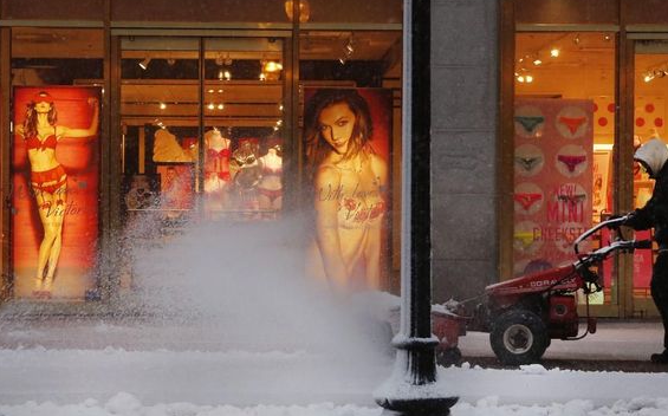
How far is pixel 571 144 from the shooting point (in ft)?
48.9

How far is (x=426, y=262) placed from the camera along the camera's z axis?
6.93 meters

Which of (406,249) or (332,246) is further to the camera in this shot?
(332,246)

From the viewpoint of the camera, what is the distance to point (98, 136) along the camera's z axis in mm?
14739

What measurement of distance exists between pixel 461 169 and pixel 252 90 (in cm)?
314

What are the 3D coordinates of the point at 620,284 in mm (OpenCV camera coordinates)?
(4037, 1076, 14827)

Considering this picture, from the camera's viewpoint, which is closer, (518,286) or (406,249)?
(406,249)

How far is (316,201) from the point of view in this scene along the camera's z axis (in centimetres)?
1486

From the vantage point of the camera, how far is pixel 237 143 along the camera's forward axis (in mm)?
14741

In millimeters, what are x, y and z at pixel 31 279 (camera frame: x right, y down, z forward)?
(-4253, 1005, 14658)

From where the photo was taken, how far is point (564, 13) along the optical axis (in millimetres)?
14869

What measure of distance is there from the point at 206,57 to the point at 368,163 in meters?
2.74

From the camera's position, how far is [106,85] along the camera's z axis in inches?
577

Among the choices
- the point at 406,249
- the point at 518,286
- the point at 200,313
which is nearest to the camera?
the point at 406,249

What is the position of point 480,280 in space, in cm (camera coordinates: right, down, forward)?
(201, 99, 1435)

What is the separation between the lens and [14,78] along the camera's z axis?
48.3 feet

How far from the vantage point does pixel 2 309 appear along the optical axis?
1463 centimetres

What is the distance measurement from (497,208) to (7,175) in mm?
6839

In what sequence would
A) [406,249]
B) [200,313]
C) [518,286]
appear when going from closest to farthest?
[406,249] < [518,286] < [200,313]

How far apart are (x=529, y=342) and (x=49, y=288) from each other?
7.24m

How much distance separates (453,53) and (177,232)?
4.57 meters

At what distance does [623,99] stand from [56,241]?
8.23 metres
